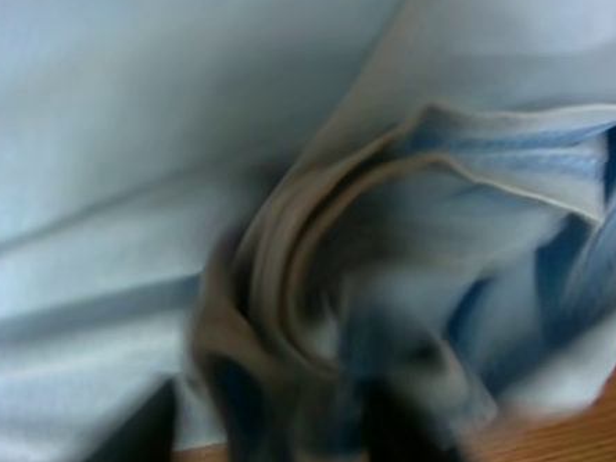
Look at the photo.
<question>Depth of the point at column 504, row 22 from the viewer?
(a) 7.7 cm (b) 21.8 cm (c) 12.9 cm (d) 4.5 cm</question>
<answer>c</answer>
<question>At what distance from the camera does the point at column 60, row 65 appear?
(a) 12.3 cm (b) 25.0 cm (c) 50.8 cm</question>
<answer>a</answer>
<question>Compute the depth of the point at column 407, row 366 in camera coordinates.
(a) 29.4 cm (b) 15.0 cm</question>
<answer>b</answer>
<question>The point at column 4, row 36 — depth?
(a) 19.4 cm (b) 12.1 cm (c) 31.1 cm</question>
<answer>b</answer>
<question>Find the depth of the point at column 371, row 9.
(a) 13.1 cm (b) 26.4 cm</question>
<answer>a</answer>
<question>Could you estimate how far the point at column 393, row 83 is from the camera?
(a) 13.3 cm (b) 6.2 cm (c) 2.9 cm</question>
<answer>a</answer>
